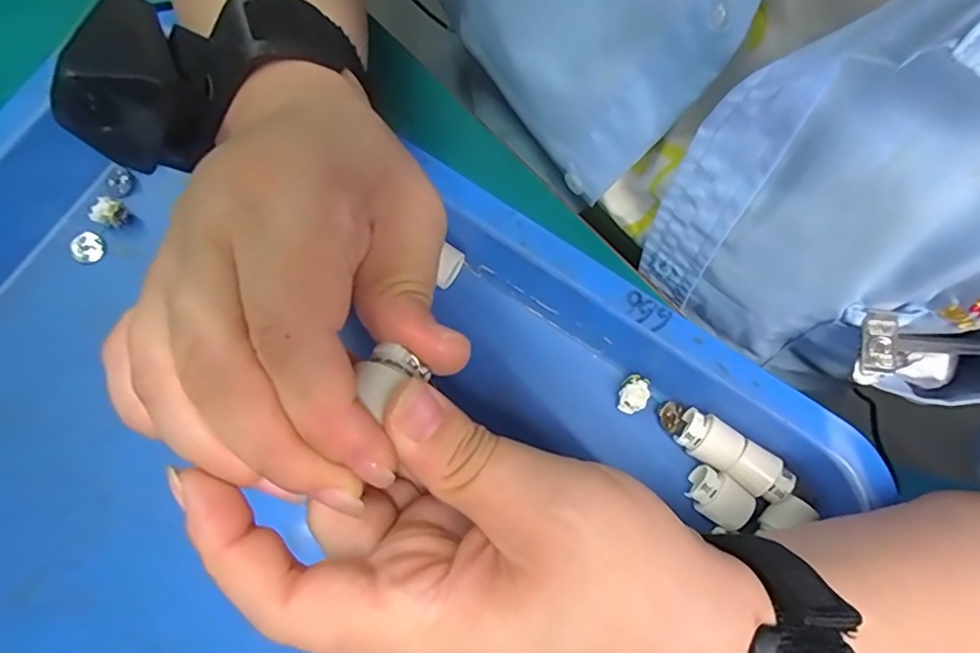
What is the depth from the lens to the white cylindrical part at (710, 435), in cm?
27.2
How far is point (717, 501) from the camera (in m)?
0.26
